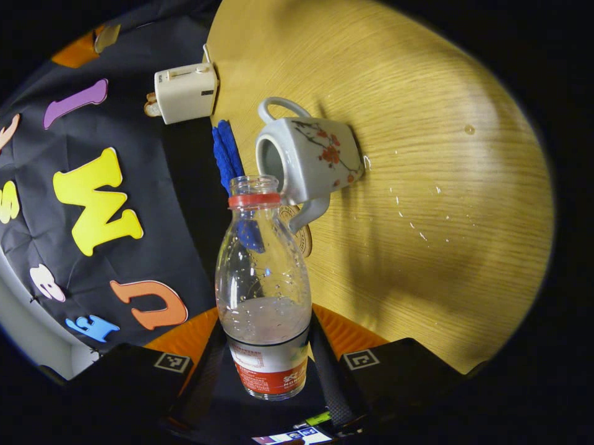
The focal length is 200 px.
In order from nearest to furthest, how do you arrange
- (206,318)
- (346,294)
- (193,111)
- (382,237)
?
(206,318) → (382,237) → (346,294) → (193,111)

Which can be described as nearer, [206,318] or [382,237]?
[206,318]

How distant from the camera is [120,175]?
1.316 feet

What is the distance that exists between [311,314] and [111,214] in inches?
25.65

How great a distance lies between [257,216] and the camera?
95 mm

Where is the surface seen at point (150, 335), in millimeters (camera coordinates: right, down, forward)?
(-585, 541, 522)

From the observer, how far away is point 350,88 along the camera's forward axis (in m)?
0.103

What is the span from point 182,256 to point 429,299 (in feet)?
2.066

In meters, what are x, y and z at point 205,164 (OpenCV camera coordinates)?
(-0.274, -0.206, 0.537)

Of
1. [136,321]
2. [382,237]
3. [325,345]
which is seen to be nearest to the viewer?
[325,345]

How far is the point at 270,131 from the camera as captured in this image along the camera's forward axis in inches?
3.78

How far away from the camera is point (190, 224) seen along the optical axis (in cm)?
53.6

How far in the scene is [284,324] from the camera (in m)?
0.090

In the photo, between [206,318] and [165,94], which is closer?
[206,318]

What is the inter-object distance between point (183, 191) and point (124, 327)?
71.7 cm

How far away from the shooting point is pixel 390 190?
0.117 metres

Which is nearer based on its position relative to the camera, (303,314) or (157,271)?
(303,314)

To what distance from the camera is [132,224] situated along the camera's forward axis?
0.448 m

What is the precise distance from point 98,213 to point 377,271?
0.721m

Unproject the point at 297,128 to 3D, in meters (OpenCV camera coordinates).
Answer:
(0.002, -0.054, 0.089)

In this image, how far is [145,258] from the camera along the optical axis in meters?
0.487

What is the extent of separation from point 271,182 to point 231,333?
0.097 meters
